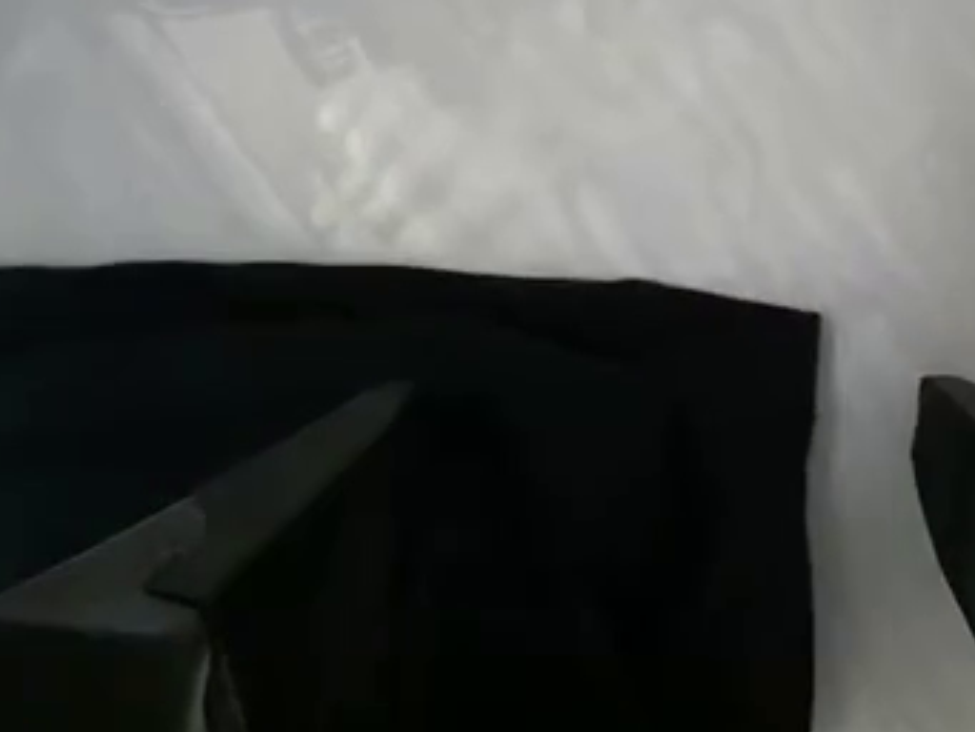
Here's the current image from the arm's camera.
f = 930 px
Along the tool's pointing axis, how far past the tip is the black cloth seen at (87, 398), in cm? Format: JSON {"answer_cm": 4.0}
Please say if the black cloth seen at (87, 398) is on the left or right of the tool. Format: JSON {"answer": "left"}
